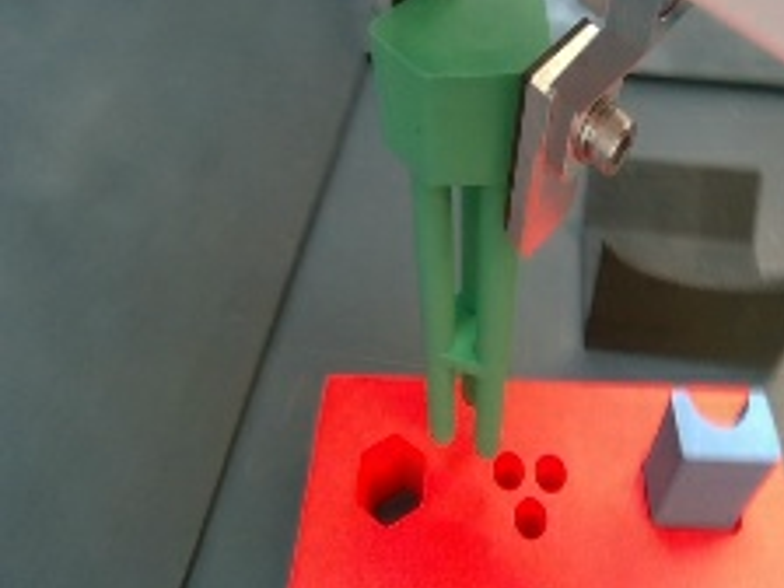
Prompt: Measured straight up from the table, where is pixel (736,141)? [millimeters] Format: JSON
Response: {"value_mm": 0}

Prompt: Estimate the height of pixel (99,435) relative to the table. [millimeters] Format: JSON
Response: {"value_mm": 58}

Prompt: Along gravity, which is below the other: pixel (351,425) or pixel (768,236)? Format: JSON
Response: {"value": "pixel (768,236)"}

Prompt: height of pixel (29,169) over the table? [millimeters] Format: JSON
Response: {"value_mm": 121}

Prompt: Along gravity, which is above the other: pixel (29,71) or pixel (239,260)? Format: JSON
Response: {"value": "pixel (29,71)"}

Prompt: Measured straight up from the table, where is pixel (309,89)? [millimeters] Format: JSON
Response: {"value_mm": 35}

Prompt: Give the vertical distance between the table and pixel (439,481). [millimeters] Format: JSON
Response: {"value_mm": 49}

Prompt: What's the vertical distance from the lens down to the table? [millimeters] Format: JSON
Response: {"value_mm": 301}

